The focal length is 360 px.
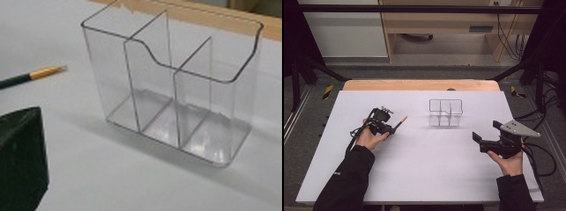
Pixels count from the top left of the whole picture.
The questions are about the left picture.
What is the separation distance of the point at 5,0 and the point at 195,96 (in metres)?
0.464

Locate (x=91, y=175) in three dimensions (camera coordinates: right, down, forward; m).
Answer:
(-0.039, 0.056, 0.293)

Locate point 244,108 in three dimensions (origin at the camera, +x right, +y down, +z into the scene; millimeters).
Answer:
(79, 2, 266)

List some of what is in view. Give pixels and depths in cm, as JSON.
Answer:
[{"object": "holder", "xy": [180, 74], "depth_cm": 24.4}]

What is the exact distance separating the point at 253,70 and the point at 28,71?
27.2cm

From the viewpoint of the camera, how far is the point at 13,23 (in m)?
0.527

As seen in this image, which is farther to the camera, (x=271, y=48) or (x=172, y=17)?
(x=271, y=48)

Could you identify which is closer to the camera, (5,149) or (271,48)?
(5,149)

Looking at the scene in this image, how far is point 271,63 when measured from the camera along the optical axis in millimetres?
379

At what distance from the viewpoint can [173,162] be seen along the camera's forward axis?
0.292 meters

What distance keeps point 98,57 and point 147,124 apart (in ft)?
0.227

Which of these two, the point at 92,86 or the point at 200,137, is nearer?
the point at 200,137

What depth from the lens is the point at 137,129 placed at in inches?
12.45

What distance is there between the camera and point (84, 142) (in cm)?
32.3

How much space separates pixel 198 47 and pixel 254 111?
3.36 inches

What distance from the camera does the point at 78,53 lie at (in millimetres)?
443

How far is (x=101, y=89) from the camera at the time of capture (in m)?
0.314

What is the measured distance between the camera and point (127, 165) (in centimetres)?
29.6
